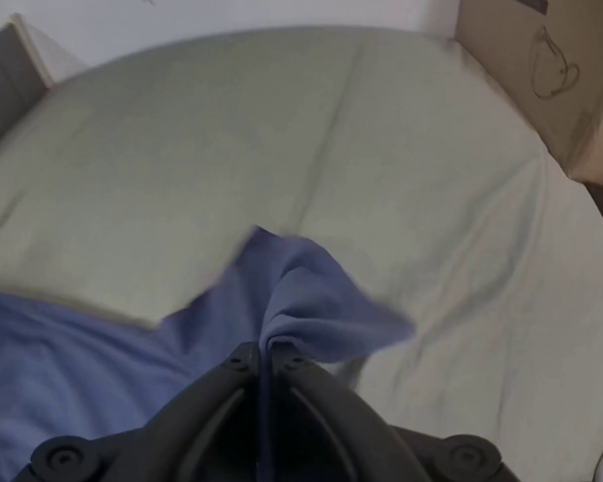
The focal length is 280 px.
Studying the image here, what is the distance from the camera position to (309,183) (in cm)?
28.7

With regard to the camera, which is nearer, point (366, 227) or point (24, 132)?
point (366, 227)

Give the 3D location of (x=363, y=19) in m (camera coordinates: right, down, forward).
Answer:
(0.202, -0.626, 0.632)

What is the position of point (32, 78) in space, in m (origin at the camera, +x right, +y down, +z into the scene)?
(-1.019, -0.637, 0.612)

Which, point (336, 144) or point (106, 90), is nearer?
point (336, 144)

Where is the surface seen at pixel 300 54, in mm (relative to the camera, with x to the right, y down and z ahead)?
(10, -378, 490)

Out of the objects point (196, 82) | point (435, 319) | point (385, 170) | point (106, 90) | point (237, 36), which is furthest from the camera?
point (237, 36)

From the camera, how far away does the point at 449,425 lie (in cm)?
16.5

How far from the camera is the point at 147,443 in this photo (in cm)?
4.7

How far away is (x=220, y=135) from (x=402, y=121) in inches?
9.73

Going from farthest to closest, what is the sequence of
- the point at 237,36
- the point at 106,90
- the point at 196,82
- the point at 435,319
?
the point at 237,36 → the point at 106,90 → the point at 196,82 → the point at 435,319

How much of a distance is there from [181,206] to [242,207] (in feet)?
0.222

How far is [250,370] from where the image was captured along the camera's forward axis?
0.287 ft

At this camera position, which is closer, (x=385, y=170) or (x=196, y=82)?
(x=385, y=170)

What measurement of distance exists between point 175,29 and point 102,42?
0.980 ft

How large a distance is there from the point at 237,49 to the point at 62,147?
0.428 meters

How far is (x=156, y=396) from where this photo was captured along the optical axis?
17.3 cm

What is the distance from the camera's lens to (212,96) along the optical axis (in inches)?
15.83

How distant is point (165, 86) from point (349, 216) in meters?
0.449

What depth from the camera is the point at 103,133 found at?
0.373m

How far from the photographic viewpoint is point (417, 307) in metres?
0.215

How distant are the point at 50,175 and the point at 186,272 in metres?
0.348

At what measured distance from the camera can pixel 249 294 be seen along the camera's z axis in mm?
214
